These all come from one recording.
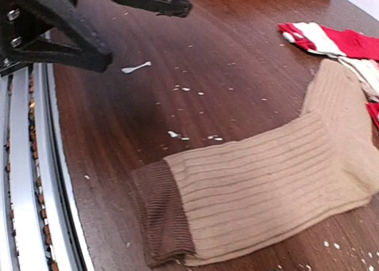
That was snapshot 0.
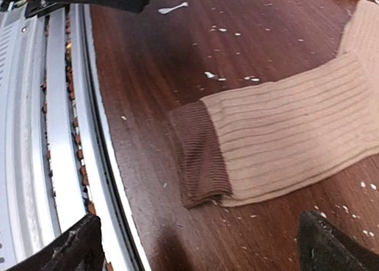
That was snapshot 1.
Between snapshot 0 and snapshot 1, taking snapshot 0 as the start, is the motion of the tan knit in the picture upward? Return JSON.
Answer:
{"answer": "yes"}
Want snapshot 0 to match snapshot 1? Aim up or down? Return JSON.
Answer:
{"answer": "down"}
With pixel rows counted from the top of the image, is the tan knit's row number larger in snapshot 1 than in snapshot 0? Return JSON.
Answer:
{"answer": "no"}
